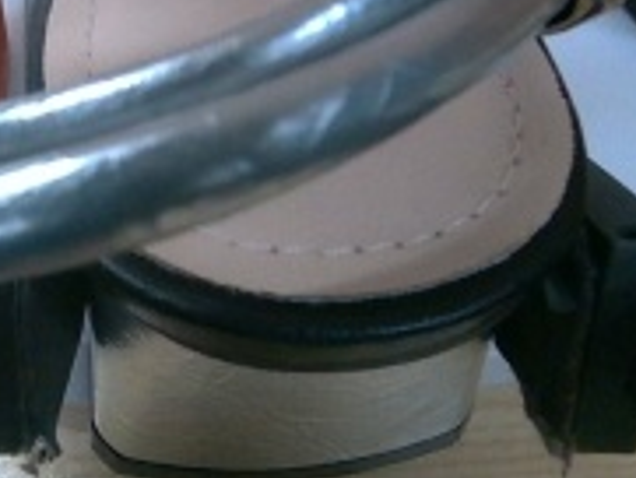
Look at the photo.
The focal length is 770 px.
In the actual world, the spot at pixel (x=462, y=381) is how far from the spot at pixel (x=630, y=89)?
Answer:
About 89 millimeters apart.
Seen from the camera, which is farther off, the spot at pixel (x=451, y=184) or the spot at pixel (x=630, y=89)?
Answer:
It's the spot at pixel (x=630, y=89).
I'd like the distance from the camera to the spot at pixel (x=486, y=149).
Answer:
I'd say 85 millimeters.
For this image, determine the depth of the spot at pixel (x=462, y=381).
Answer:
Close to 88 millimeters.
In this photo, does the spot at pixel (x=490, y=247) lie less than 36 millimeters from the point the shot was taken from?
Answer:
no
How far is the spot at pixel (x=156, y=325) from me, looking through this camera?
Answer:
The depth is 73 millimeters.
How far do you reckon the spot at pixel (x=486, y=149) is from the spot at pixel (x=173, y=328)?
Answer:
Close to 39 millimeters.
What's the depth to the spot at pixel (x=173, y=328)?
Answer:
About 72 millimeters.
